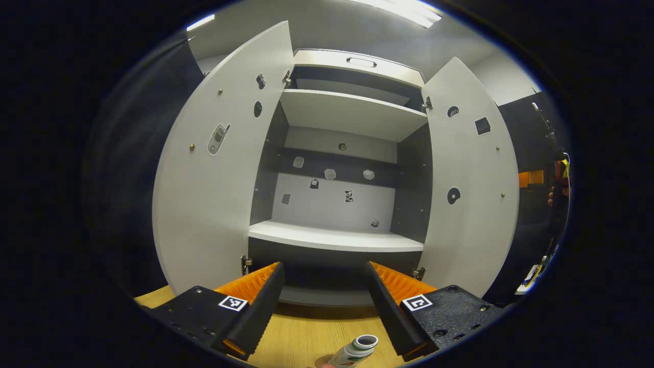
Q: does the spot at <363, 73> sit closer to the lens than the spot at <234, 234> does
a. Yes b. No
A: b.
Q: Could you work out the distance between the spot at <227, 240> and the spot at <273, 221>?
a. 119.0 cm b. 31.9 cm c. 61.7 cm
A: b.
Q: Would you say the spot at <227, 240> sits under 60 cm away from the camera?
a. No b. Yes
A: b.
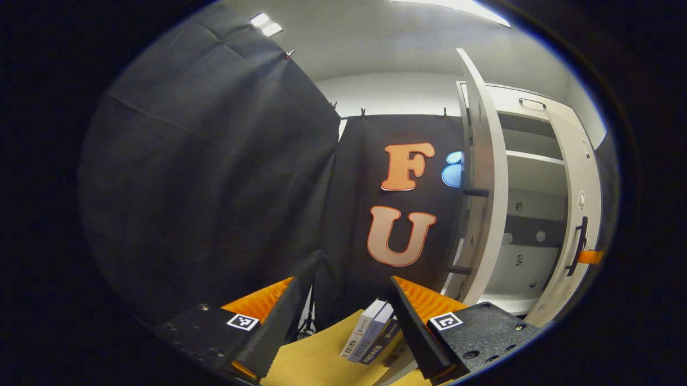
Q: does the spot at <388, 310> sit closer to the lens than the spot at <326, 104> does
a. No b. Yes
A: b.
Q: Could you work out the distance between the spot at <363, 288> and the spot at <345, 172>?
a. 77.0 cm b. 43.6 cm
A: a.
Q: Would you say the spot at <349, 57> sits under 97 cm away from the camera?
a. No b. Yes
A: a.
